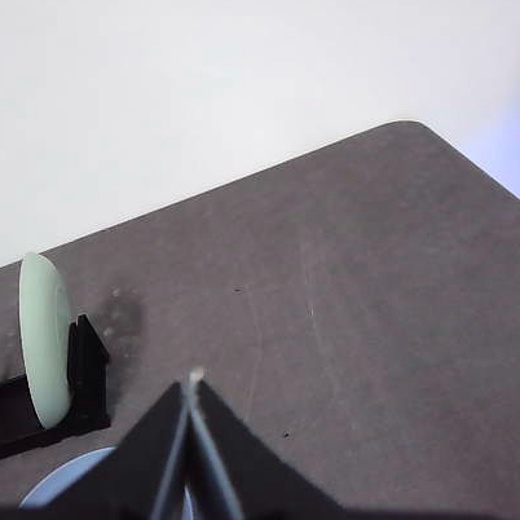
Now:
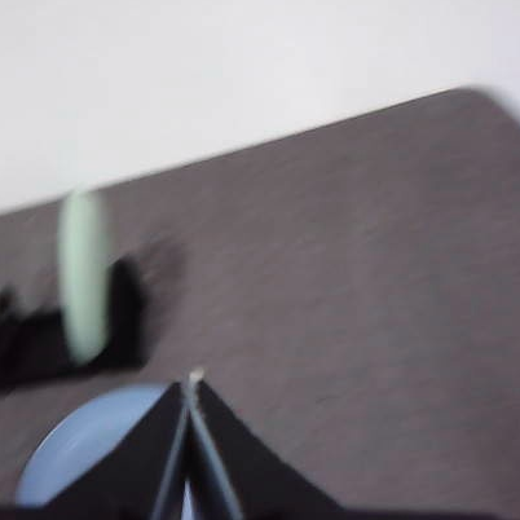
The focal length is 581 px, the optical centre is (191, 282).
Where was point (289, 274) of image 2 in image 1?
[245, 315]
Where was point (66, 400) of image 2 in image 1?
[36, 467]
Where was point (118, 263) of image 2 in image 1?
[76, 322]
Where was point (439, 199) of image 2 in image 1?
[379, 229]
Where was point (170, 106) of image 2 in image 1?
[115, 165]
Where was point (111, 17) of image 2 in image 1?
[50, 87]
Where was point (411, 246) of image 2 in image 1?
[358, 276]
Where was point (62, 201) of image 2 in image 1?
[18, 264]
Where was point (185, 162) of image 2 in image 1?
[137, 216]
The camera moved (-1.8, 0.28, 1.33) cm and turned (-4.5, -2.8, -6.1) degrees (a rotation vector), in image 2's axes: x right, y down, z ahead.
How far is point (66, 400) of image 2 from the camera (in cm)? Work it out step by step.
In image 1: (36, 467)
Lens distortion: small
With the camera's turn undone = (36, 467) rotated by (4.5, 2.8, 6.1) degrees = (53, 401)
Disparity in x = 53 - 66 = -13 px
Pixels from centre = 53 - 191 = -138 px
Depth = (focal length · move right - pixels from centre · move ahead) / disparity = (581 · (-1.8) - (-138) · 1.33) / (-13) = (-1045.8 - (-183.54)) / (-13) = -862.26 / (-13) = 66.3 cm
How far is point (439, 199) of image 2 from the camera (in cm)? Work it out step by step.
In image 1: (379, 229)
Lens distortion: small
With the camera's turn undone = (379, 229) rotated by (4.5, 2.8, 6.1) degrees = (420, 204)
Disparity in x = 420 - 439 = -19 px
Pixels from centre = 420 - 191 = 229 px
Depth = (focal length · move right - pixels from centre · move ahead) / disparity = (581 · (-1.8) - 229 · 1.33) / (-19) = (-1045.8 - 304.57) / (-19) = -1350.37 / (-19) = 71.1 cm
